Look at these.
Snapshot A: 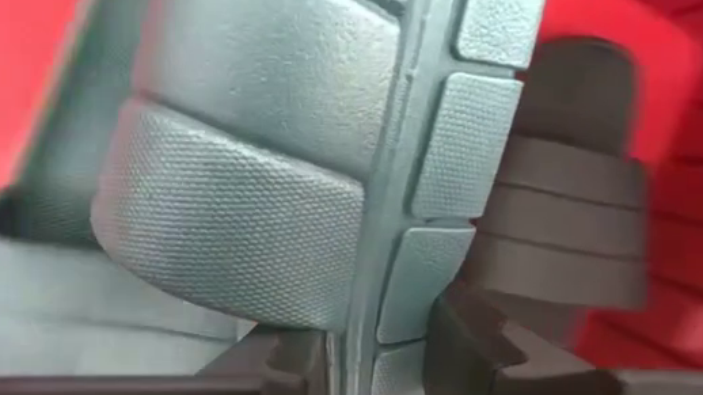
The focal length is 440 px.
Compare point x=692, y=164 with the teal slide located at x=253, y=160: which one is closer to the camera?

the teal slide located at x=253, y=160

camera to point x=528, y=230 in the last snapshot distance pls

~181 millimeters

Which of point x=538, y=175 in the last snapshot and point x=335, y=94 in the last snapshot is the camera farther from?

point x=538, y=175 in the last snapshot

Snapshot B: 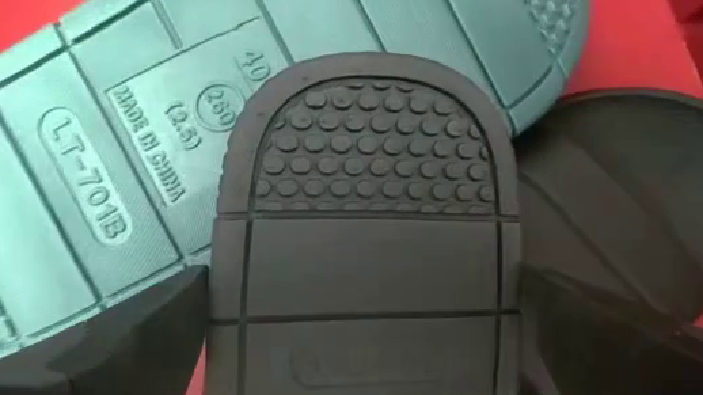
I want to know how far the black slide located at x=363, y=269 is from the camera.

~102 millimeters

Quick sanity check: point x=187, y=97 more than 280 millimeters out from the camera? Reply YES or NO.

NO

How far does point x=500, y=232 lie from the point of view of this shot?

~109 millimeters

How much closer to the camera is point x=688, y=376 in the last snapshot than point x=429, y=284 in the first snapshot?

21 millimeters

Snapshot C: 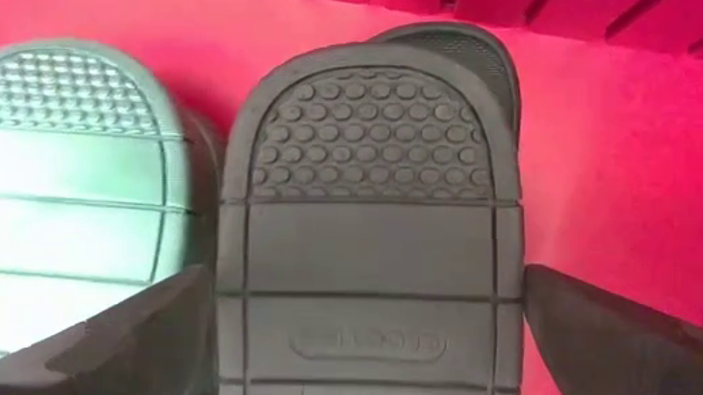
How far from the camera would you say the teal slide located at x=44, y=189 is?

~143 millimeters

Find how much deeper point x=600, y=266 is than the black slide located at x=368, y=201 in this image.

~83 millimeters

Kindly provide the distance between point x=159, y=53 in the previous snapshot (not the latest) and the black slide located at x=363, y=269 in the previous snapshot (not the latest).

~81 millimeters

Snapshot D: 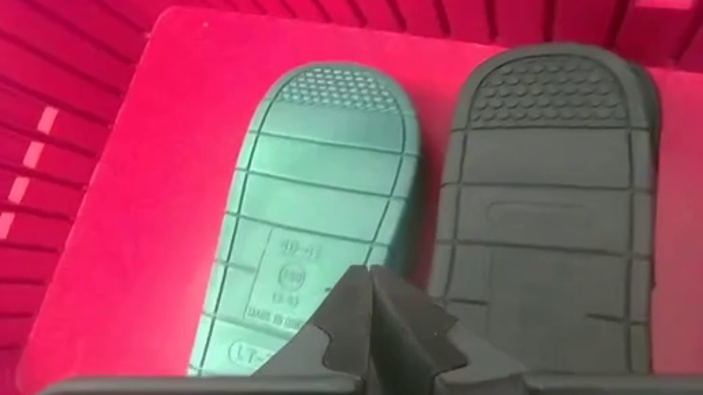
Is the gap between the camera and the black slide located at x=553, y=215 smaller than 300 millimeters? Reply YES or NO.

YES

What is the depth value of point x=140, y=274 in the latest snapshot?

~363 millimeters

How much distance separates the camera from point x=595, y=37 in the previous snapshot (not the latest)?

~182 millimeters

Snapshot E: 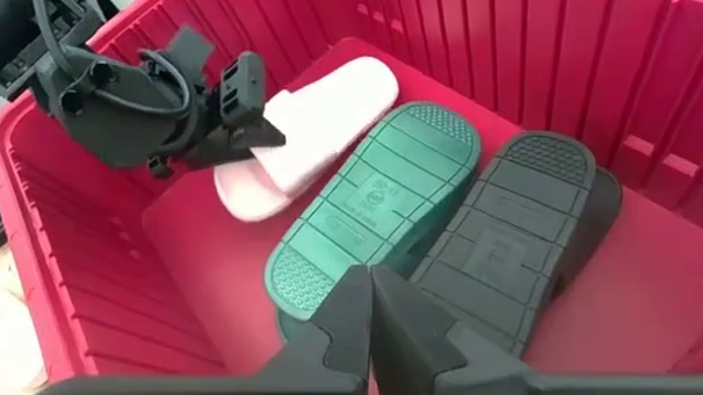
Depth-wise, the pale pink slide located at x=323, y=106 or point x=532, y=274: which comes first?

point x=532, y=274

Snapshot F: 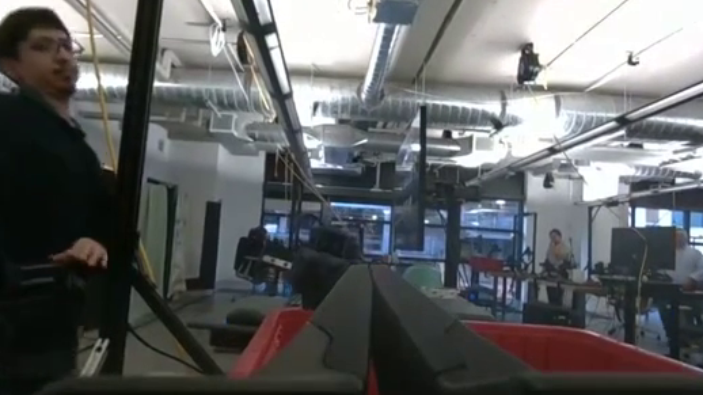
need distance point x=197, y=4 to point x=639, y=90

~4455 millimeters

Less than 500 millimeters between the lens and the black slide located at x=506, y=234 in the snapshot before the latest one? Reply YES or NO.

YES

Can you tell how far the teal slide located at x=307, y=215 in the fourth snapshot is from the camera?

~224 millimeters

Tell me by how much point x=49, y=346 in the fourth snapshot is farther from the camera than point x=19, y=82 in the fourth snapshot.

~52 millimeters

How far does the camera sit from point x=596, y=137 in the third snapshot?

~187 millimeters

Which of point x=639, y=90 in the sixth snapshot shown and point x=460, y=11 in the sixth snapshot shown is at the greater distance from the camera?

point x=639, y=90 in the sixth snapshot shown

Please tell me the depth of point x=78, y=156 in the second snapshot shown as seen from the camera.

~117 millimeters

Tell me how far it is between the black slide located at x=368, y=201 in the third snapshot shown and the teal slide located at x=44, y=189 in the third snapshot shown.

~114 millimeters

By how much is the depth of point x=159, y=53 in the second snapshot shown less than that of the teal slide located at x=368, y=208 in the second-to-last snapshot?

252 millimeters

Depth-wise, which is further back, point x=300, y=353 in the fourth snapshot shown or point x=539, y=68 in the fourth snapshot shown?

point x=539, y=68 in the fourth snapshot shown

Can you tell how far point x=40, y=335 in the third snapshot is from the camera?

~134 millimeters

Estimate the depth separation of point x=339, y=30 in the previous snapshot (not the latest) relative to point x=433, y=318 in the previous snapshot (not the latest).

~530 millimeters

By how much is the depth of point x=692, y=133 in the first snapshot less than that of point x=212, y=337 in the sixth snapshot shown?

830 millimeters

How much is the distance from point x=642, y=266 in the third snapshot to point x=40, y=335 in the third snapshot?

~227 millimeters

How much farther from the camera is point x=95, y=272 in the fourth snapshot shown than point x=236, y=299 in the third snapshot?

273 millimeters

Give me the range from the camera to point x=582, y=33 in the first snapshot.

~232 millimeters

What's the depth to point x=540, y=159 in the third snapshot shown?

~190 millimeters

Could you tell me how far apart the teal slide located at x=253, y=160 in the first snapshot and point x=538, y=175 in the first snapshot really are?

~149 millimeters

